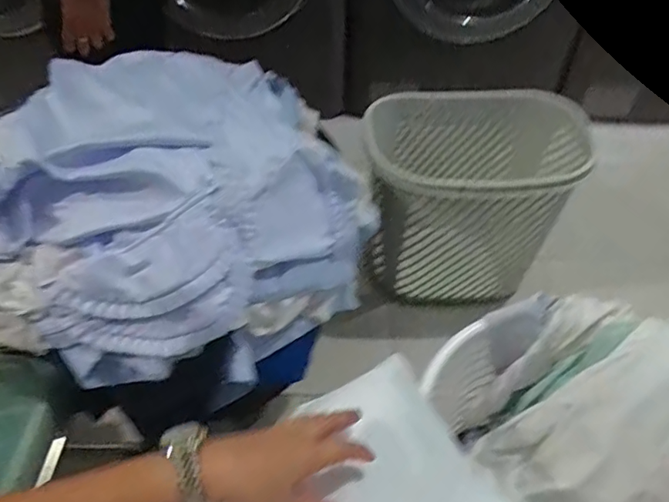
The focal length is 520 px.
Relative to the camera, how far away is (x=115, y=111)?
0.69 m

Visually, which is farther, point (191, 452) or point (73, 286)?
point (73, 286)

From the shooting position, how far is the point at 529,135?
3.998 ft

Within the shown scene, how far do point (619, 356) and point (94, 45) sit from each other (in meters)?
1.10

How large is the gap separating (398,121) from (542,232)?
1.287 ft

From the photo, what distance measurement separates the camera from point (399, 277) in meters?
1.18

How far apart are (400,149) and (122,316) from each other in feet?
2.64

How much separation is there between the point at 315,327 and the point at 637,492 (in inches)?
20.00

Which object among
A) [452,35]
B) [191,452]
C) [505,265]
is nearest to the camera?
[191,452]

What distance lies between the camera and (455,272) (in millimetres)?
1185

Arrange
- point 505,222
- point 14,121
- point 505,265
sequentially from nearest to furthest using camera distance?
point 14,121 < point 505,222 < point 505,265

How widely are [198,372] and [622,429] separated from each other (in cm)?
60.3

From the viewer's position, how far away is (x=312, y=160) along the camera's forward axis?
28.25 inches

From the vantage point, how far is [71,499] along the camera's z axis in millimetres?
357

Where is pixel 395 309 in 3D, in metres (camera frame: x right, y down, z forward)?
(0.145, 0.139, 1.238)

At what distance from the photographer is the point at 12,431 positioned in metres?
0.61

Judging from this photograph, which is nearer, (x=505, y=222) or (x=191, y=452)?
(x=191, y=452)

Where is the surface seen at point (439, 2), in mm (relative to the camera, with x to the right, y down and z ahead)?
(291, -687, 1449)

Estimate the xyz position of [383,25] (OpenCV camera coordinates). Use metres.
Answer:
(0.148, -0.682, 1.582)

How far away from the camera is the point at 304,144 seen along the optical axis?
727mm

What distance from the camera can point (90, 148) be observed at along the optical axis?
0.61 metres

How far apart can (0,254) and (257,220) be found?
302 millimetres

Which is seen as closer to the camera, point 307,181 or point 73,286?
point 73,286
